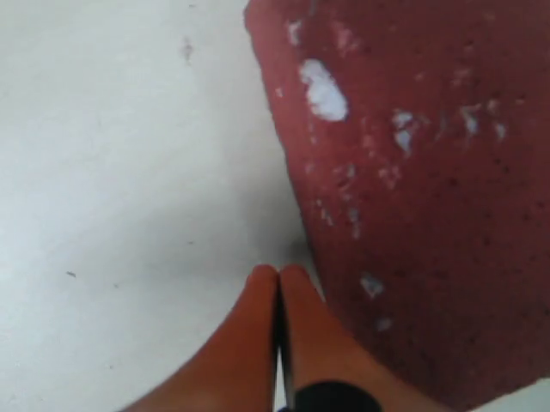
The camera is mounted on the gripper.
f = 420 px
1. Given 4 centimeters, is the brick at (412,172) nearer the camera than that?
No
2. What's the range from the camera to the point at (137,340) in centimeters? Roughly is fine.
About 14 centimeters
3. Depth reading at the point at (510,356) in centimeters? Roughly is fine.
About 11 centimeters
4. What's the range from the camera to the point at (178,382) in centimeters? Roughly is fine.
About 7 centimeters
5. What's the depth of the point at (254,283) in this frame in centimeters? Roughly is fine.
About 10 centimeters
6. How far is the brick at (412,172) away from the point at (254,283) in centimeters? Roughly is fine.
About 5 centimeters
